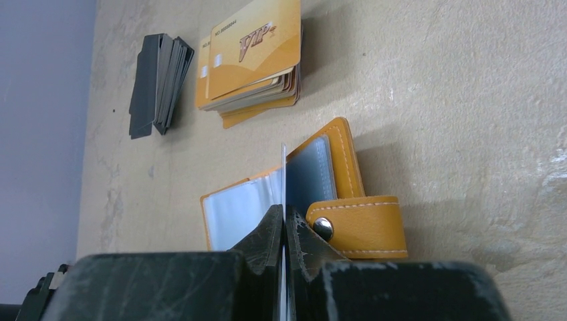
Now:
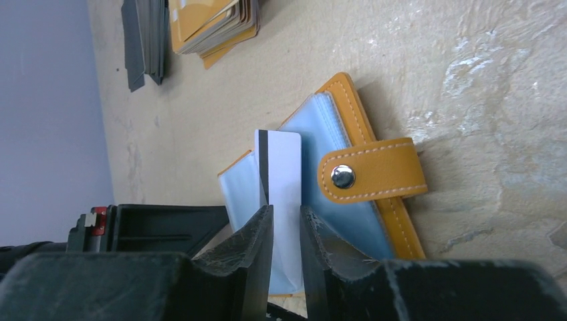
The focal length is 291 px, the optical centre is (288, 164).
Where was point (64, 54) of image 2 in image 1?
[57, 87]
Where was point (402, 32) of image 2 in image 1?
[482, 131]
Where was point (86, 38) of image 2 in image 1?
[84, 74]
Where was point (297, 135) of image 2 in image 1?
moved
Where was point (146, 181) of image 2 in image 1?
[124, 235]
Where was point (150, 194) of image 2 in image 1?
[126, 250]
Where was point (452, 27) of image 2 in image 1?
[549, 136]
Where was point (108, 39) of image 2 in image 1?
[110, 79]
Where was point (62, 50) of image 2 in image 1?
[55, 83]
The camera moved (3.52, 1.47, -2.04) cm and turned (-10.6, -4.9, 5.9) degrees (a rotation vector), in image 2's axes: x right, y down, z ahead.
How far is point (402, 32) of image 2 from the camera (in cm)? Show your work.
In image 1: (482, 131)
Lens distortion: small
Without the rotation = (482, 131) rotated by (10.6, 4.9, -5.9) degrees = (523, 47)
Parallax in x = 523 - 402 = 121 px
Pixels from centre = 523 - 288 = 235 px
Depth = (focal length * move right - pixels from centre * move ahead) / parallax = (291 * 3.52 - 235 * (-2.04)) / 121 = (1024.32 - (-479.4)) / 121 = 1503.72 / 121 = 12.4 cm
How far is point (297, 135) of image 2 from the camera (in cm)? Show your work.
In image 1: it moved, so can't triangulate
Estimated depth ≈ 14.7 cm
